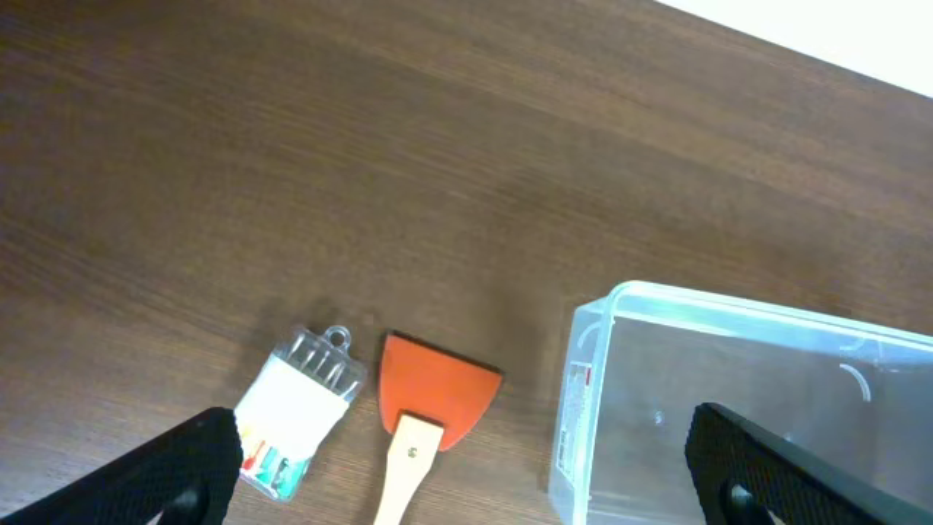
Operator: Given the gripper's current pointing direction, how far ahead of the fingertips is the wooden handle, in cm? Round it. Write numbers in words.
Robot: Nineteen centimetres.
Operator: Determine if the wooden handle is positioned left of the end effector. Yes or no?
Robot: Yes.
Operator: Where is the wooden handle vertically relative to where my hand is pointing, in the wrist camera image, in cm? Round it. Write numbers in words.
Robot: Down: twenty-one centimetres.
